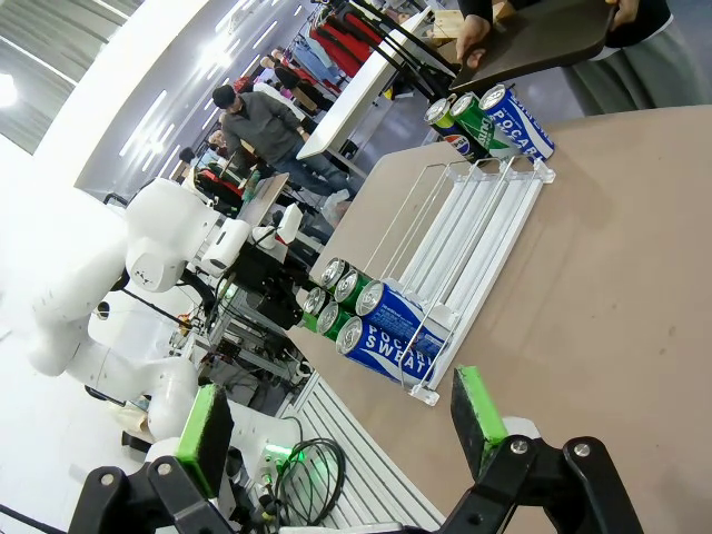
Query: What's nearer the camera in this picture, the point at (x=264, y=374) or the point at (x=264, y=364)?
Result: point at (x=264, y=364)
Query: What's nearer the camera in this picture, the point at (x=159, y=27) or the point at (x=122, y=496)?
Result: point at (x=122, y=496)
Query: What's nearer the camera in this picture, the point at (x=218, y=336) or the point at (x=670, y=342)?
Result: point at (x=670, y=342)
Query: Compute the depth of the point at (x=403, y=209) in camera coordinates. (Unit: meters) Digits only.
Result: 0.88
